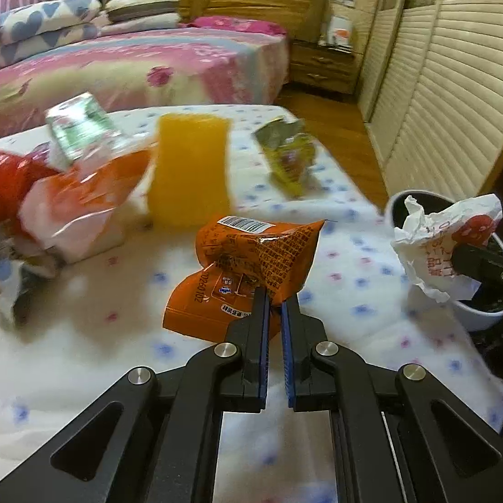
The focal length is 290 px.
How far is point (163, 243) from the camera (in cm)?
18.5
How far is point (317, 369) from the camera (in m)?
0.073
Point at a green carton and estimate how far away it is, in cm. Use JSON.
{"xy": [82, 130], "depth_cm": 16.9}
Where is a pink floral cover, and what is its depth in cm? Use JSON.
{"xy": [143, 67], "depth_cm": 56.5}
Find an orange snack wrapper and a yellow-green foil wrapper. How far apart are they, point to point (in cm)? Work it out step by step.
Orange snack wrapper: at (256, 262), depth ≈ 11.9 cm
Yellow-green foil wrapper: at (288, 153), depth ≈ 23.1 cm
Gap in the image plane ≈ 7.8 cm
Depth gap = 23.1 - 11.9 = 11.2 cm
Total distance = √(gap in the image plane² + depth gap²) = √(7.8² + 11.2²) = 13.6 cm
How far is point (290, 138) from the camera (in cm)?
23.3
